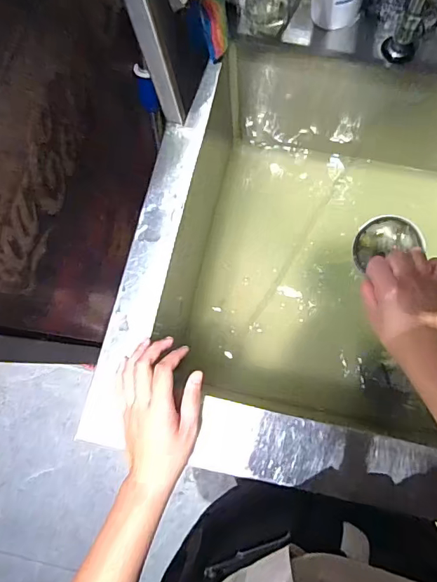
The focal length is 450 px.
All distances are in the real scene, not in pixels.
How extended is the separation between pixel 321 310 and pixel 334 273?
0.223ft

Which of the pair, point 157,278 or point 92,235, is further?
point 92,235

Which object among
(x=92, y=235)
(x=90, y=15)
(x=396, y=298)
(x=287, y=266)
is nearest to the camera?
(x=396, y=298)

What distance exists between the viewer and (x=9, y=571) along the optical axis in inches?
51.50

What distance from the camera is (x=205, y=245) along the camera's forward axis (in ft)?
2.58

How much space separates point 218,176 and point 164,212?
0.28 metres

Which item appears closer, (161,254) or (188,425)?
(188,425)

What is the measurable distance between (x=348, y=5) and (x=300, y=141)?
250mm

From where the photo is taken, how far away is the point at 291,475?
1.575 feet

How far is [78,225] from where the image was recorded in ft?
2.16

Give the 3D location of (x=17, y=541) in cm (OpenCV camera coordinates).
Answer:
(-53.1, 66.3, 131.8)

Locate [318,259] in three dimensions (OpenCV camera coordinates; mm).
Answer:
(177, -57, 777)

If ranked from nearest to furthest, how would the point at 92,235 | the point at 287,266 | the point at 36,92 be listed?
the point at 36,92, the point at 92,235, the point at 287,266

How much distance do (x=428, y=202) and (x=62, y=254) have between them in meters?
0.61

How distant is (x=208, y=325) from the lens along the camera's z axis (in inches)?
30.31

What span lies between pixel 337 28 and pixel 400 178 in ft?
1.01

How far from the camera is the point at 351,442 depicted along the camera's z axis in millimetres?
506

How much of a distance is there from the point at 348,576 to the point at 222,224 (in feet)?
1.89

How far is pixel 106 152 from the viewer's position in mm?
676

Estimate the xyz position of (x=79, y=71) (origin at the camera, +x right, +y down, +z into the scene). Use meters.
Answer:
(-0.170, -0.273, 0.549)

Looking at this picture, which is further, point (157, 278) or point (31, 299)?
point (31, 299)

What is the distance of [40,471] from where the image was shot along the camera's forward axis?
1.32 meters

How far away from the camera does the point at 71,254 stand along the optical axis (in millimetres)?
665
